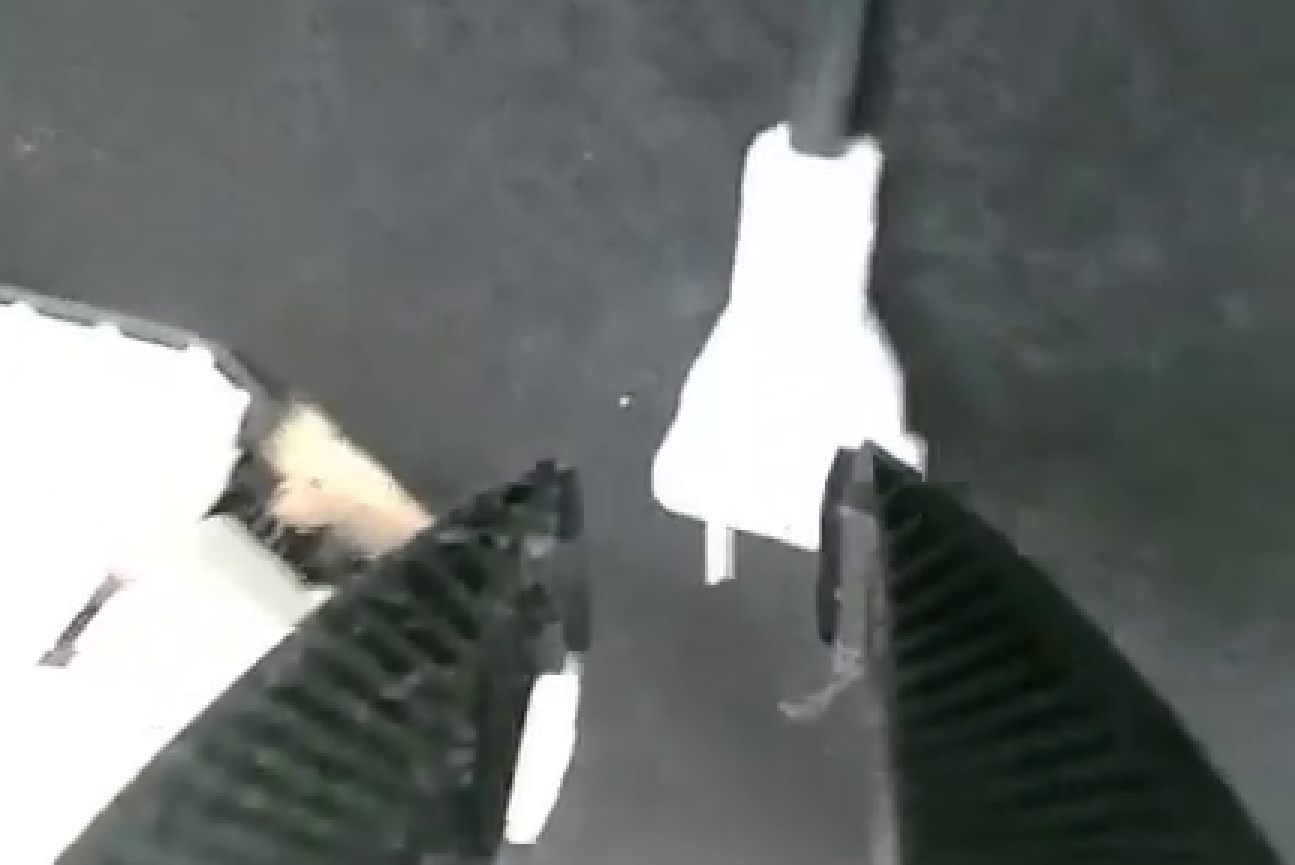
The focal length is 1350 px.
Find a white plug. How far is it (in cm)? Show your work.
Pixel: (790, 384)
Opposite edges: (711, 336), (904, 396)
Span in pixels = √((904 - 711)² + (396 - 336)²) = 202 px
True span ≈ 2.0 cm
Distance from the camera = focal length · true span / span in pixels = 1350 · 2.0 / 202 = 13.4 cm
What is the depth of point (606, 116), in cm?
12.5
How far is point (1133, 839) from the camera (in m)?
0.085
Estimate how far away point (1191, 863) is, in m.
0.084
